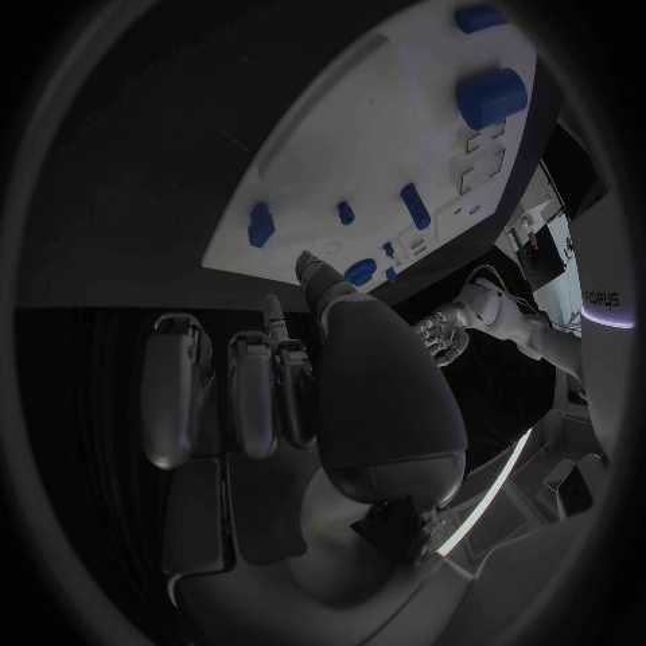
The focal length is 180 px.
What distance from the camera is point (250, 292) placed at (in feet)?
0.875

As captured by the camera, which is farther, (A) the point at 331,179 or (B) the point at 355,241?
(B) the point at 355,241

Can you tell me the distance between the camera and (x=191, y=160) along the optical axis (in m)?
0.088

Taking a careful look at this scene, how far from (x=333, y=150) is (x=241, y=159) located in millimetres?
67

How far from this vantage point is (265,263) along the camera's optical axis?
21.2 centimetres

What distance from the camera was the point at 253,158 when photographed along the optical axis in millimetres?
109

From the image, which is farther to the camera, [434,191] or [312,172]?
[434,191]

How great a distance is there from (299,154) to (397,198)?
0.114 metres

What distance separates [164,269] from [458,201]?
38.8cm

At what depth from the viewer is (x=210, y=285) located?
0.213 m

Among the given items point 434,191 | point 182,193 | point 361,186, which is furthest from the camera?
point 434,191

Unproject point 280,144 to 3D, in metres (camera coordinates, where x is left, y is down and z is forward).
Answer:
(0.025, -0.094, 0.095)

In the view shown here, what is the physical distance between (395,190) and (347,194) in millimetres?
52

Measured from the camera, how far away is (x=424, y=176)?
0.141 m

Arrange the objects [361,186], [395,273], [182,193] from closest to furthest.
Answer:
1. [182,193]
2. [361,186]
3. [395,273]

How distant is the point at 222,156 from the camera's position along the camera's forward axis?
0.098 meters

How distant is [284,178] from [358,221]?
9.7cm

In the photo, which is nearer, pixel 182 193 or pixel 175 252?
pixel 182 193

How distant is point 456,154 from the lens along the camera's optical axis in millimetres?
127

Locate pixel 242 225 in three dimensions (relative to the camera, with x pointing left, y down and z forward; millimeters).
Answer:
(70, -73, 150)

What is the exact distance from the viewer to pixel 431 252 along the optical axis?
1.174 ft

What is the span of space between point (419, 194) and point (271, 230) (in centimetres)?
16.1

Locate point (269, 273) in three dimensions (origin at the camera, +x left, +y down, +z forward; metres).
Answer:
(0.065, -0.053, 0.235)
